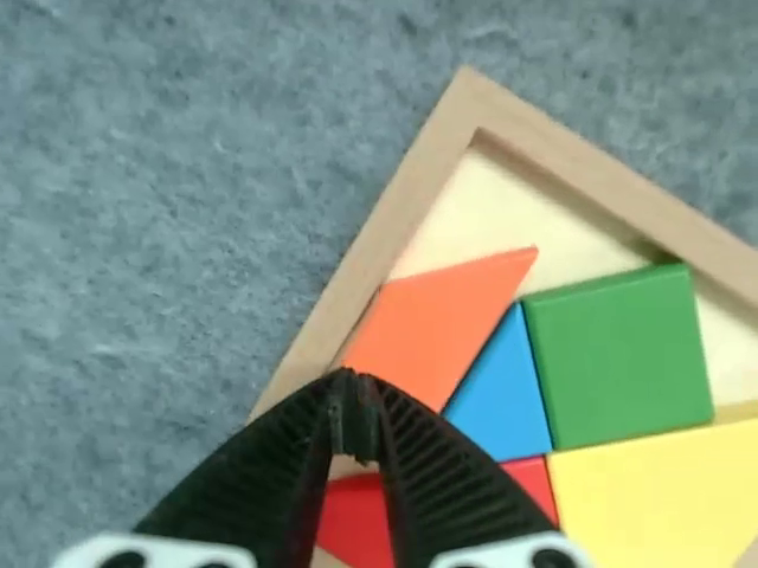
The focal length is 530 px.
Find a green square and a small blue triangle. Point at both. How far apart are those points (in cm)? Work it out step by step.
Green square: pixel (618, 353), depth ≈ 11.6 cm
Small blue triangle: pixel (503, 392), depth ≈ 11.9 cm
Difference in the image plane ≈ 2.6 cm
Depth difference = 11.9 − 11.6 = 0.3 cm
Straight-line distance = √(difference in the image plane² + depth difference²) = √(2.6² + 0.3²) = 2.6 cm
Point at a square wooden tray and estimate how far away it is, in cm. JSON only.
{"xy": [391, 226], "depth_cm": 11.8}
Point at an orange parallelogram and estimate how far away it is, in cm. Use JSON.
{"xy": [432, 321], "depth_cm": 11.9}
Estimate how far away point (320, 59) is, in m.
0.12
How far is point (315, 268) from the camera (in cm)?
12.9
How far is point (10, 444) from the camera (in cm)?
14.1
